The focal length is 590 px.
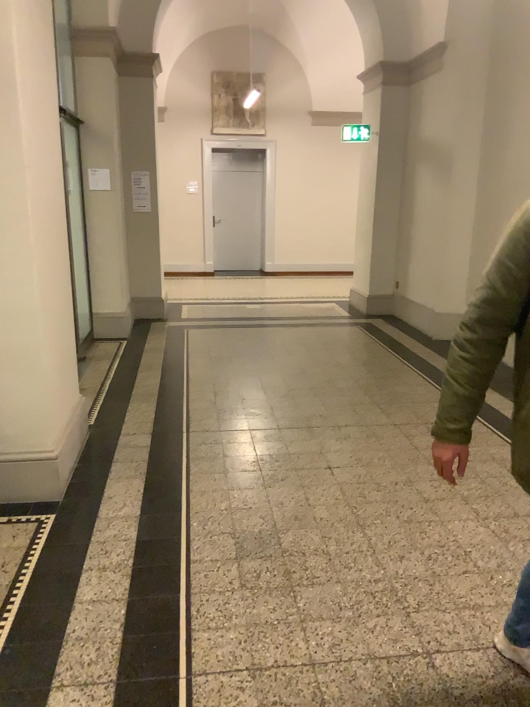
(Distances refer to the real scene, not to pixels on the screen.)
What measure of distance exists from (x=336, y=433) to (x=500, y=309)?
96.5 inches

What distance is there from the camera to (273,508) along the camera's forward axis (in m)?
2.91

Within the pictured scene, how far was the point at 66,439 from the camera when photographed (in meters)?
3.11

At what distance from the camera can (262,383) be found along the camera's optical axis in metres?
4.80

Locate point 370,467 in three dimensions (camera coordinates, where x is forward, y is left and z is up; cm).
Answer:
(338, -61, -70)

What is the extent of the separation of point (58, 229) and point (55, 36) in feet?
3.24

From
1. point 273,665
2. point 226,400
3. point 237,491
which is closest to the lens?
point 273,665

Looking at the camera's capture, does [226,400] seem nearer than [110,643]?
No

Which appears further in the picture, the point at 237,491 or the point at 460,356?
the point at 237,491

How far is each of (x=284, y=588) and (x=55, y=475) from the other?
1.37 metres

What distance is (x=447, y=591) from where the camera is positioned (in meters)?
2.31

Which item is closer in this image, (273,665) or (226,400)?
(273,665)

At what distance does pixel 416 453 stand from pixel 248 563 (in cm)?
151

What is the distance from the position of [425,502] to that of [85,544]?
165 centimetres

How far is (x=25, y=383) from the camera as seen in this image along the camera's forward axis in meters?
2.88

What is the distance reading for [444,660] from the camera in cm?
197

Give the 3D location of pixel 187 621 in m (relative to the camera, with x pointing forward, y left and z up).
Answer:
(2.13, 0.28, -1.00)

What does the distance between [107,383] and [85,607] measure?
2607 mm

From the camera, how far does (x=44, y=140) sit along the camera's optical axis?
2.87 meters

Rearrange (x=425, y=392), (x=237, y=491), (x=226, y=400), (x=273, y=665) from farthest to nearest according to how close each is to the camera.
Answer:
(x=425, y=392), (x=226, y=400), (x=237, y=491), (x=273, y=665)

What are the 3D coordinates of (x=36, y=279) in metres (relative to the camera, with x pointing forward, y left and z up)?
(2.80, 1.09, 0.32)

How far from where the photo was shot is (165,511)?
288 centimetres

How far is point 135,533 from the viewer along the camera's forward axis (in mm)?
2684
